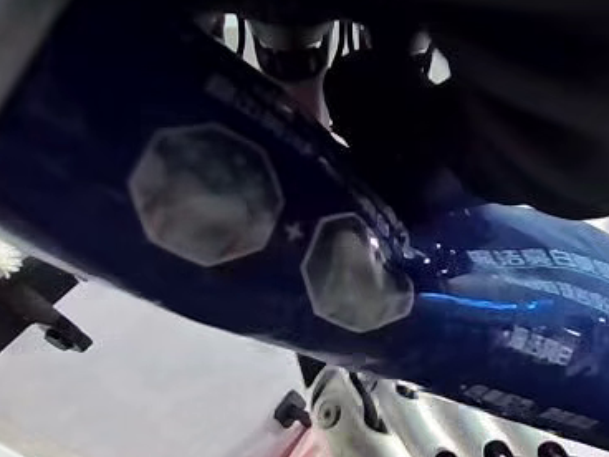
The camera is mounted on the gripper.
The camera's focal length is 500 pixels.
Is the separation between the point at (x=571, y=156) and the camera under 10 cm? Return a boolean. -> true
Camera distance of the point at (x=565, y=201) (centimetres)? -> about 6.9 cm
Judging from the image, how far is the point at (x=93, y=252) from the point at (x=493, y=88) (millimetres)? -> about 60 mm
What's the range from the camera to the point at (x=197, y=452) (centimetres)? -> about 73.8 cm
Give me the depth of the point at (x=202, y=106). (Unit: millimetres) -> about 74 mm
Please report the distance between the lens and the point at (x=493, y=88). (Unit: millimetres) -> about 61 mm
